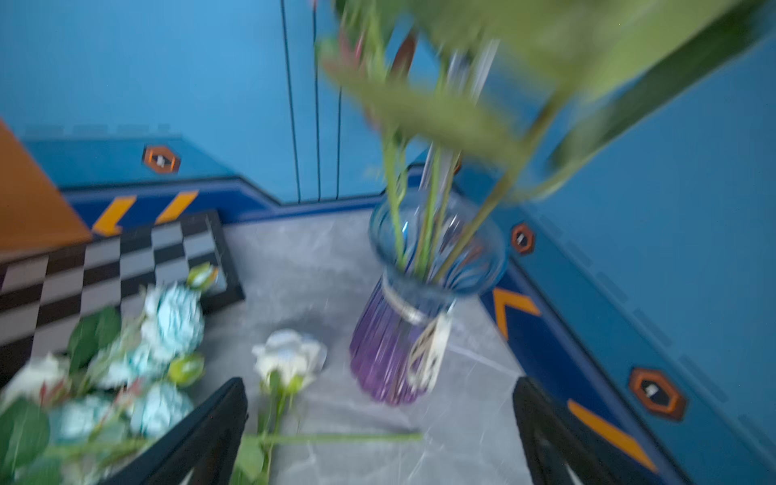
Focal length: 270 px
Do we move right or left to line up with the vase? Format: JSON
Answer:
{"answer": "right"}
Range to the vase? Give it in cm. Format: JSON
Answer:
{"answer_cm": 21.0}
